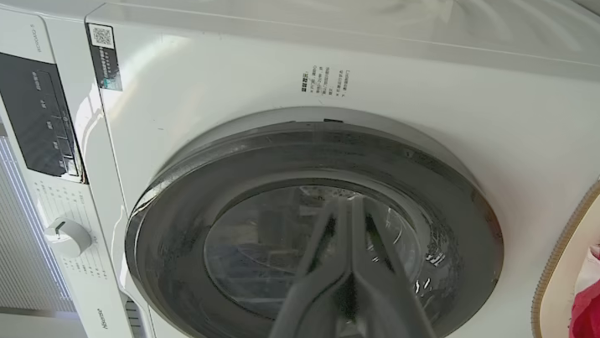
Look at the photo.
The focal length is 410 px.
If I'm looking through this camera, how far away is the door @ (473,236) in centimeters?

about 46.5 cm

Find the distance between the surface at (443,88) and the camera. (in centimeters)

about 40.8 cm

please estimate depth for the surface at (540,4)
(in centimeters)

about 65.9 cm

Along the viewing direction, how far away is the surface at (147,216) in centimeters?

about 45.8 cm

